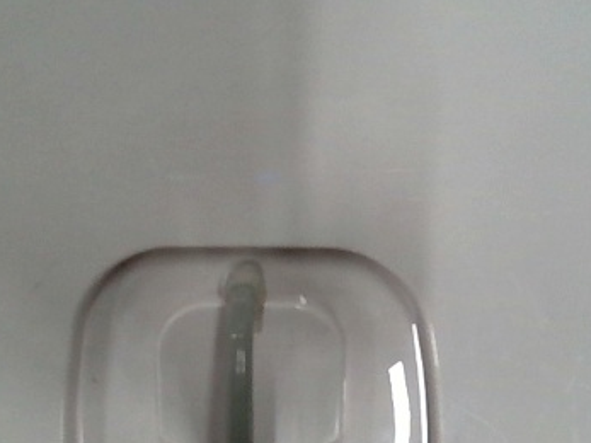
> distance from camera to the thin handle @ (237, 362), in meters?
Roughly 0.159 meters.
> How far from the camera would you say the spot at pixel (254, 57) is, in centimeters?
Roughly 16.1 centimeters.
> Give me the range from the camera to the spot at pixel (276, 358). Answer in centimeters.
Roughly 16.8 centimeters.
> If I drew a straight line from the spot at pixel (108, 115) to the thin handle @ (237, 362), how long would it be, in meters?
Roughly 0.068 meters.
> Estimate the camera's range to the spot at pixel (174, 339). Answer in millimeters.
Roughly 169 millimeters.
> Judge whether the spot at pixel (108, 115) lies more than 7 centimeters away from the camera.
Yes.
